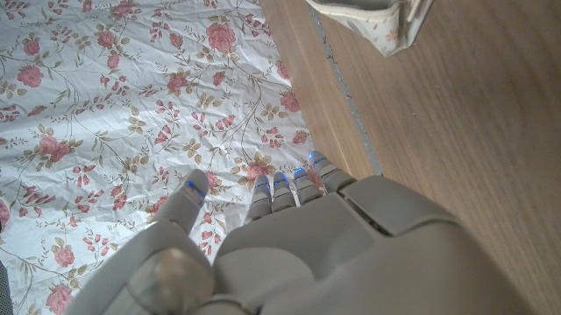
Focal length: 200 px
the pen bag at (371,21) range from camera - 14 cm
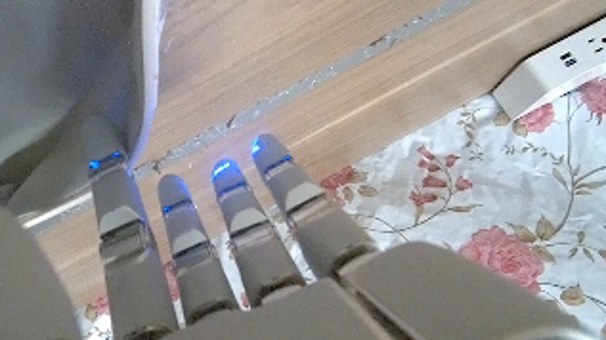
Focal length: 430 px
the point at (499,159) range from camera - 59 cm
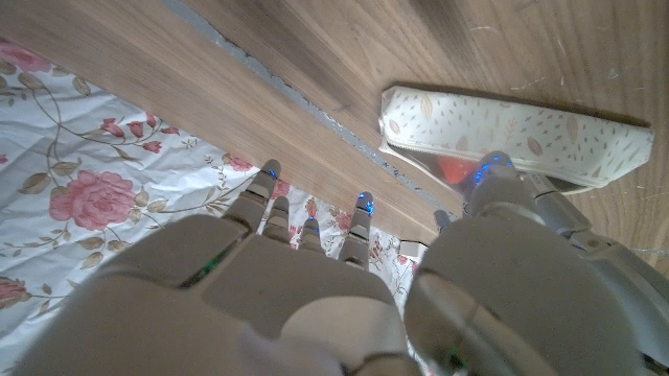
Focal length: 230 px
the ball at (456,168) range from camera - 21 cm
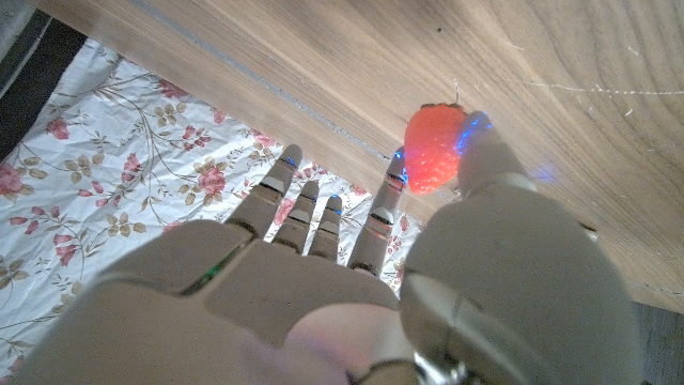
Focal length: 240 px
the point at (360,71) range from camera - 24 cm
